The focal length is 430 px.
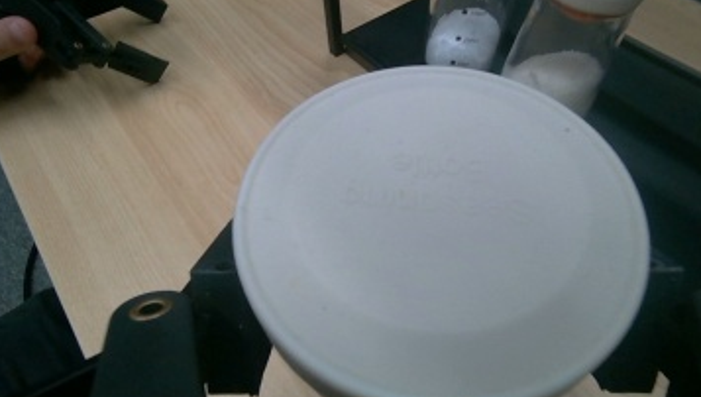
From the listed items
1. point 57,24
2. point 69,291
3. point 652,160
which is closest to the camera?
point 69,291

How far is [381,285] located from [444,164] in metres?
0.025

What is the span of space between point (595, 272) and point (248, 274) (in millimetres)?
53

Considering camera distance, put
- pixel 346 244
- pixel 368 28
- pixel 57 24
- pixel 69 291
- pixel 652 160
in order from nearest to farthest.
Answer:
1. pixel 346 244
2. pixel 69 291
3. pixel 652 160
4. pixel 57 24
5. pixel 368 28

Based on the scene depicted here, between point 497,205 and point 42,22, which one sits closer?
point 497,205

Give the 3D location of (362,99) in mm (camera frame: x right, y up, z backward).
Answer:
(2, 20, -85)

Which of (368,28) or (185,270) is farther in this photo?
(368,28)

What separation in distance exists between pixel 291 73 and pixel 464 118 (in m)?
0.306

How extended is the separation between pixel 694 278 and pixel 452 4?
8.72 inches

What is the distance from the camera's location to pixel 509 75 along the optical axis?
0.886 ft

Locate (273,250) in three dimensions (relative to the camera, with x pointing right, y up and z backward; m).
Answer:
(-0.012, -0.008, -0.068)

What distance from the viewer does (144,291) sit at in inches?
10.02

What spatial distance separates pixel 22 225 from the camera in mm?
1106

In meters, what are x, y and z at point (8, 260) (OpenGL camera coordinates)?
(-0.814, -0.147, -1.054)

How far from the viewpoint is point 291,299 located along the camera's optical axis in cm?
6.3

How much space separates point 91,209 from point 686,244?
376mm

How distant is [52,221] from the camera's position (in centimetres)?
28.8

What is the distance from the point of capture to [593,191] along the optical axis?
7.0cm

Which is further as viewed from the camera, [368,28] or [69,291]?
[368,28]

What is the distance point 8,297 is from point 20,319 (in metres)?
0.650

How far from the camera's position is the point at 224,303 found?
0.242ft

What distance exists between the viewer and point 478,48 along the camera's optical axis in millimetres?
303

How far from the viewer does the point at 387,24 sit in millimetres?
376
